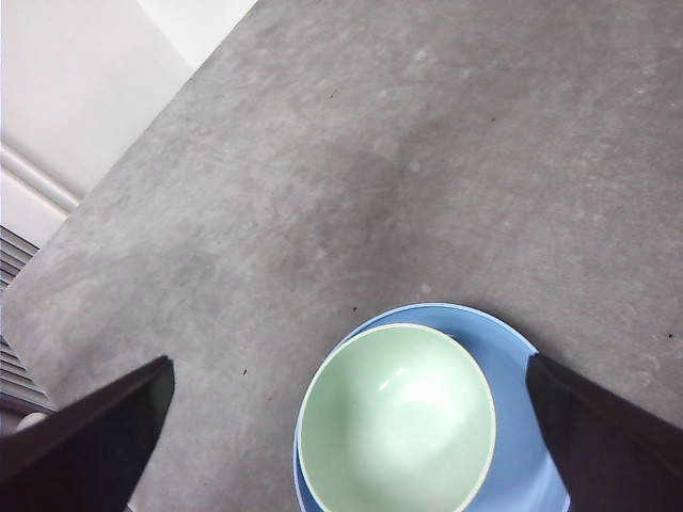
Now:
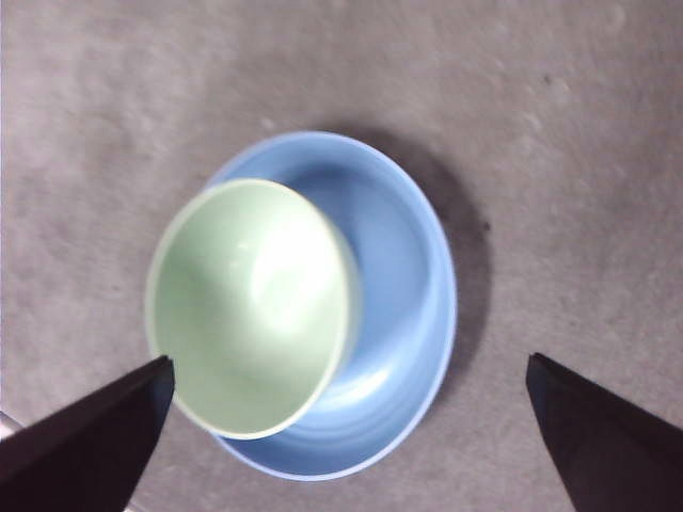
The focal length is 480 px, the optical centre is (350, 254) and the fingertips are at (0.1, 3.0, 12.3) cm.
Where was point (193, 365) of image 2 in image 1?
[325, 472]
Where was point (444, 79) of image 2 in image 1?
[585, 306]
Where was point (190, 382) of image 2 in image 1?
[323, 485]
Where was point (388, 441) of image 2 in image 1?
out of view
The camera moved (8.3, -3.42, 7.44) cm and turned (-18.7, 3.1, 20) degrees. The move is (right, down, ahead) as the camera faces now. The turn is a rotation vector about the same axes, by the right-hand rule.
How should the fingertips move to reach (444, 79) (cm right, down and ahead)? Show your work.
Same point in image 1: (585, 306)
Lens distortion: small
With the camera's turn undone = (585, 306) rotated by (18.7, -3.1, -20) degrees = (540, 69)
Disparity in x = 540 - 444 = 96 px
Pixels from centre = 540 - 350 = 190 px
Depth = (focal length * move right - pixels from centre * move ahead) / disparity = (480 * 8.3 - 190 * 7.44) / 96 = (3984 - 1413.6) / 96 = 2570.4 / 96 = 26.8 cm
Right of the camera = (x - centre x) * depth / focal length = (444 - 350) * 26.8 / 480 = 5.2 cm
Down from the camera = (y - centre y) * depth / focal length = (79 - 254) * 26.8 / 480 = -9.8 cm
From the fingertips = (right, down, depth) - fingertips = (5.2, -9.8, 26.8) - (0.1, 3.0, 12.3) = (5.1, -12.8, 14.5) cm
Is that point where the fingertips would close? no
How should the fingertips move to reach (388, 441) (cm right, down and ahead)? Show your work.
Same point in image 1: out of view, so can't triangulate
Depth by eye: about 25.3 cm
Right of the camera = (x - centre x) * depth / focal length = (388 - 350) * 25.3 / 480 = 2.0 cm
Down from the camera = (y - centre y) * depth / focal length = (441 - 254) * 25.3 / 480 = 9.9 cm
From the fingertips = (right, down, depth) - fingertips = (2.0, 9.9, 25.3) - (0.1, 3.0, 12.3) = (1.9, 6.9, 13.0) cm
Is that point where the fingertips would close? no
